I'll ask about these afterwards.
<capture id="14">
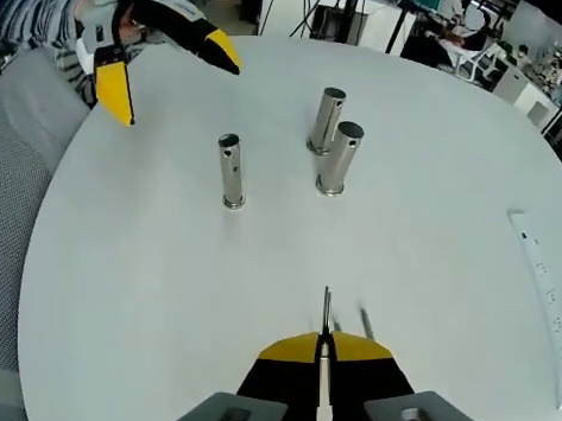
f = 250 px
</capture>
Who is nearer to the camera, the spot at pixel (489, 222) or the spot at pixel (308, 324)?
The spot at pixel (308, 324).
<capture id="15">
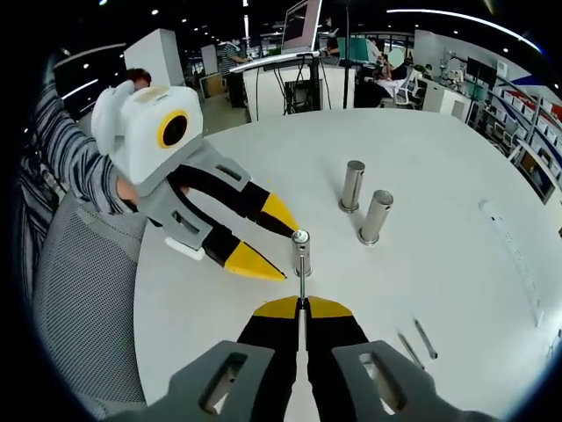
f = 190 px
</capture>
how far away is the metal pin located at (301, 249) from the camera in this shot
0.138 m.
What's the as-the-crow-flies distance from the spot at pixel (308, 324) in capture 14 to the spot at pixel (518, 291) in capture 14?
0.244 m.
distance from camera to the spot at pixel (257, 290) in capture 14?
0.166 m.
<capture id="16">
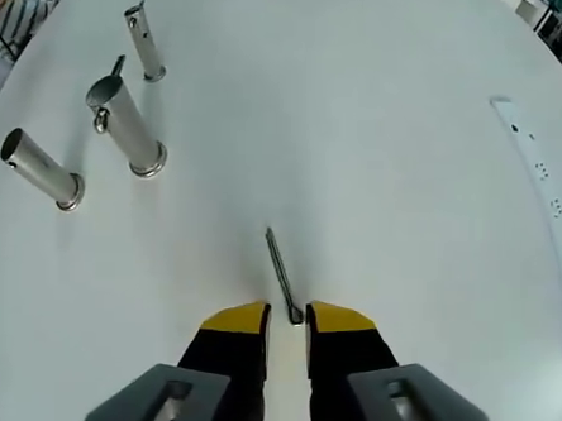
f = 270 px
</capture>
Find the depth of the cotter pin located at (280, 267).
0.137 m.
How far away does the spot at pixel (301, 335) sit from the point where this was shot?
0.127 m.
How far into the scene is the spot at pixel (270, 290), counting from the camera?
0.134 m.
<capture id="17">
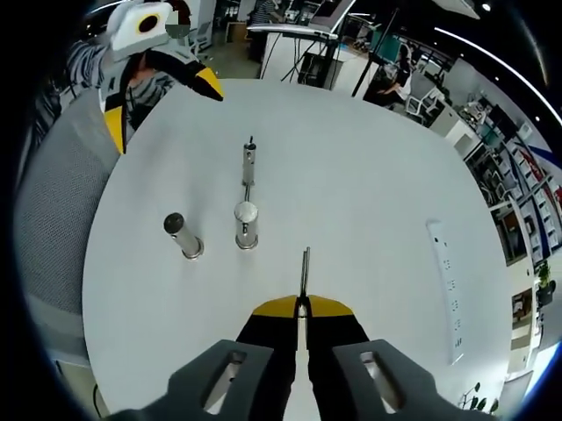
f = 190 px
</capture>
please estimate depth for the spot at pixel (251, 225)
0.153 m.
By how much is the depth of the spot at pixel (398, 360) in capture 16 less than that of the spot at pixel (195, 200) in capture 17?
0.089 m.
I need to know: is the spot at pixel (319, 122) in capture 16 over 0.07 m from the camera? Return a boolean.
True
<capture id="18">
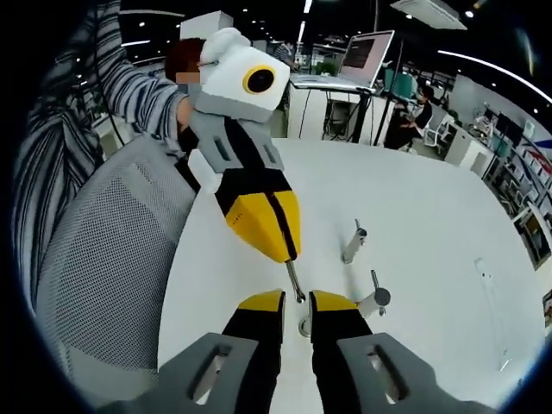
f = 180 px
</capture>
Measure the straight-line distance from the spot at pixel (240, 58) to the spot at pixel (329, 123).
2.583 m.
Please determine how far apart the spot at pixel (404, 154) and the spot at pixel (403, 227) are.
0.368 m.
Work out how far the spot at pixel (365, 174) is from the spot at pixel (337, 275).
0.268 m.
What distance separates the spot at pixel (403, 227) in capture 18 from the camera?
0.288 m.
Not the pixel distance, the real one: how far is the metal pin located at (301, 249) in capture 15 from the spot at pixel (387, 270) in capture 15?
0.106 m.
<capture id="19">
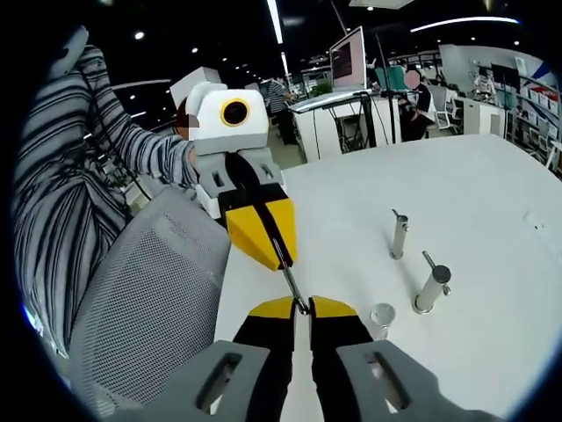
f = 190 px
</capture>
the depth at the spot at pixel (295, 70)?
3.779 m.
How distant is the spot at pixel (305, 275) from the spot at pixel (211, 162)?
0.177 m.
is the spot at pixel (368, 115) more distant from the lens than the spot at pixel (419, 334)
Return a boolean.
True
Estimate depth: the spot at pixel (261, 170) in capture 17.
0.257 m.
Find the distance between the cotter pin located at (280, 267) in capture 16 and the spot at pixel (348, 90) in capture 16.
0.137 m.
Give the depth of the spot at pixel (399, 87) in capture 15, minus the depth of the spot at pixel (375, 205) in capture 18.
1.349 m.
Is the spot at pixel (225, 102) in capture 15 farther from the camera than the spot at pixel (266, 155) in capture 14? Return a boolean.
True
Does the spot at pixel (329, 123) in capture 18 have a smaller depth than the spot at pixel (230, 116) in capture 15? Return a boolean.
True
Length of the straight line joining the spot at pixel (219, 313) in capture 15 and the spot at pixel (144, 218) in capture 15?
0.237 m.
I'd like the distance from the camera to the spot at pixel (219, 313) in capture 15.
0.157 m.
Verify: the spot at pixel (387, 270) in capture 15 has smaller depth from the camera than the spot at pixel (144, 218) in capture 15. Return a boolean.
True
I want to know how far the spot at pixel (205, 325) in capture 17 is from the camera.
0.150 m.
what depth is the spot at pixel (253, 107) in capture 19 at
0.150 m.
